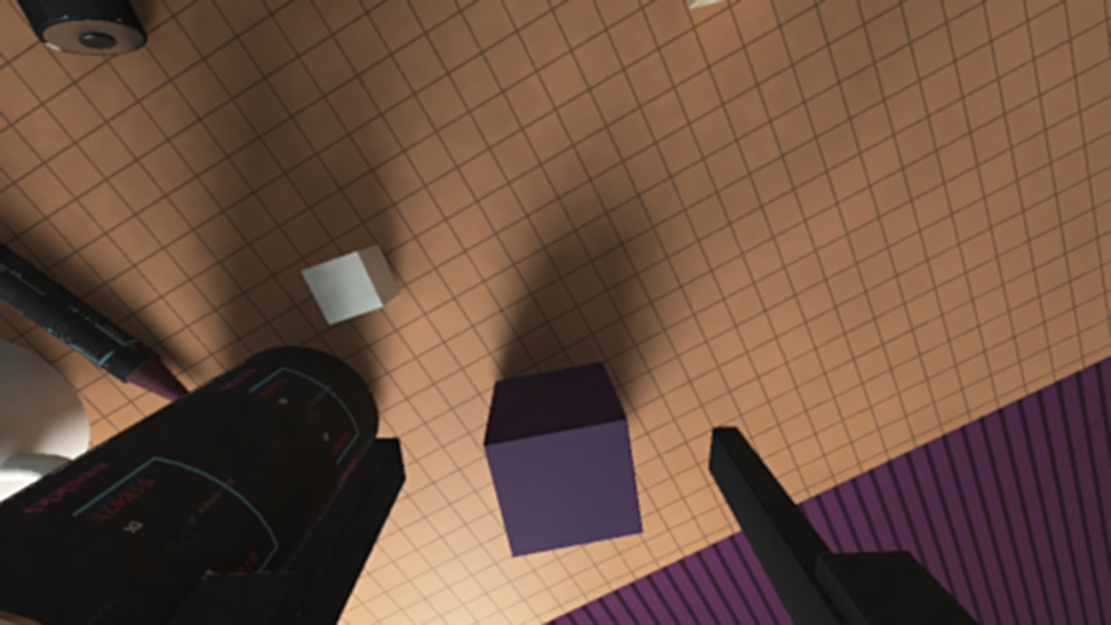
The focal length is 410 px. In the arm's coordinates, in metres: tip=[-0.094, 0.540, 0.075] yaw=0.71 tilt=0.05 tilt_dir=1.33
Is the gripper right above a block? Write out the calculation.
Block: at (351, 283)
Going straight down, the gripper lands at: (550, 388)
Offset right in the picture ≈ -0.072 m
Offset up in the picture ≈ 0.057 m
Picture right, in the arm's axes = (cos(yaw), sin(yaw)) = (cos(0.71), sin(0.71)) = (0.758, 0.652)
Picture up, in the arm's axes = (-sin(yaw), cos(yaw)) = (-0.652, 0.758)
Move = offset right × picture right + offset up × picture up = -0.072 × (0.758, 0.652) + 0.057 × (-0.652, 0.758) = (-0.092, -0.004) m
New position = tip + move = (-0.094, 0.540) + (-0.092, -0.004) = (-0.186, 0.536) m
Length of the move = √((-0.092)² + (-0.004)²) = 0.092 m
Lined up (within 0.02 m)? 0.092 ≥ 0.02, so no
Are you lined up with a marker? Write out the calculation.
Marker: at (84, 327)
Going straight down, the gripper lands at: (550, 388)
Offset right in the picture ≈ -0.179 m
Offset up in the picture ≈ 0.042 m
Picture right, in the arm's axes = (cos(yaw), sin(yaw)) = (cos(0.71), sin(0.71)) = (0.758, 0.652)
Picture up, in the arm's axes = (-sin(yaw), cos(yaw)) = (-0.652, 0.758)
Move = offset right × picture right + offset up × picture up = -0.179 × (0.758, 0.652) + 0.042 × (-0.652, 0.758) = (-0.163, -0.085) m
New position = tip + move = (-0.094, 0.540) + (-0.163, -0.085) = (-0.257, 0.455) m
Length of the move = √((-0.163)² + (-0.085)²) = 0.184 m
Lined up (within 0.02 m)? 0.184 ≥ 0.02, so no
